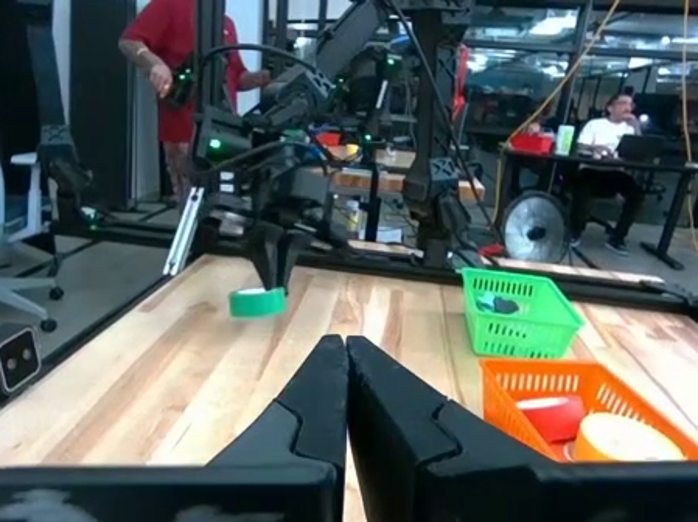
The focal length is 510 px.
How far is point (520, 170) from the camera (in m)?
3.541
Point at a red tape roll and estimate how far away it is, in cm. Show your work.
Pixel: (555, 414)
Opposite edges: (550, 398), (554, 442)
Span in the image = sqrt((554 - 550)^2 + (442 - 398)^2) = 44 px
Real span ≈ 3.2 cm
Distance = focal length * real span / span in the image = 510 * 3.2 / 44 = 37.1 cm
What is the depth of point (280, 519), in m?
0.035
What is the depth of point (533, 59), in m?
3.603
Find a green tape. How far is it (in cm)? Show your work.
Pixel: (255, 303)
Opposite edges: (229, 304), (285, 302)
Span in the image = sqrt((285 - 229)^2 + (304 - 302)^2) = 56 px
Real span ≈ 6.3 cm
Distance = focal length * real span / span in the image = 510 * 6.3 / 56 = 57.4 cm
